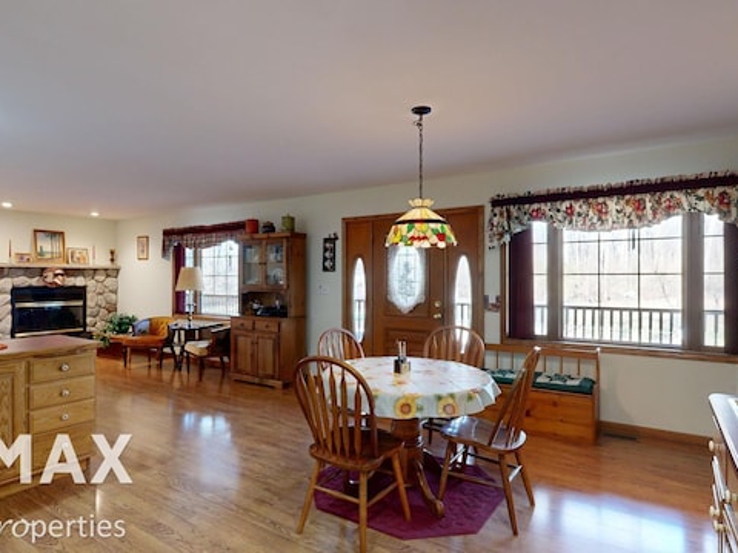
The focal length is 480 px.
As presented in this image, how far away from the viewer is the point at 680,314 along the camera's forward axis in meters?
4.09

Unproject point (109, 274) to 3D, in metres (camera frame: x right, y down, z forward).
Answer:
(-4.59, -0.04, 8.23)

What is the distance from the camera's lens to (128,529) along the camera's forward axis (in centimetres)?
247

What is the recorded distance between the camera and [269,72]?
2.39 meters

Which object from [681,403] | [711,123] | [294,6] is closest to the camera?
[294,6]

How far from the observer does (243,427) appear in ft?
13.6

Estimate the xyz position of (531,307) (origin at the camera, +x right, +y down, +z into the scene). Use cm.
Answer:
(152, 30, 464)

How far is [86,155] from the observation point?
12.8 ft

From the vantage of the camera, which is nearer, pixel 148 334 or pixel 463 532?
pixel 463 532

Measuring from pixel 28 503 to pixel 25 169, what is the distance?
3155 mm

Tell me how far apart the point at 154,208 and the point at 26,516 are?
520 centimetres

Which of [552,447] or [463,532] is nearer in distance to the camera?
[463,532]

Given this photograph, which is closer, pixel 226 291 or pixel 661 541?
pixel 661 541

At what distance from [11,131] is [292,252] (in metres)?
3.16

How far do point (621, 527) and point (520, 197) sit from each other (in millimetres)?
2816

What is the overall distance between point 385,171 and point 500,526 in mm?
3176

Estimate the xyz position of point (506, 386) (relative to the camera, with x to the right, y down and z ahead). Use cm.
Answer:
(117, 95, 420)

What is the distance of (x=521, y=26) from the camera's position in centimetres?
202

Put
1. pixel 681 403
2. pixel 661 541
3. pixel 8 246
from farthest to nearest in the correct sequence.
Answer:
1. pixel 8 246
2. pixel 681 403
3. pixel 661 541

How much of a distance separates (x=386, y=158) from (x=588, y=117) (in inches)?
63.2

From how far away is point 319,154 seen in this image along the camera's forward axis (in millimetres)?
3986

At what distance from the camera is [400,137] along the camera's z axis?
3539 millimetres

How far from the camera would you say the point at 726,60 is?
2.39m
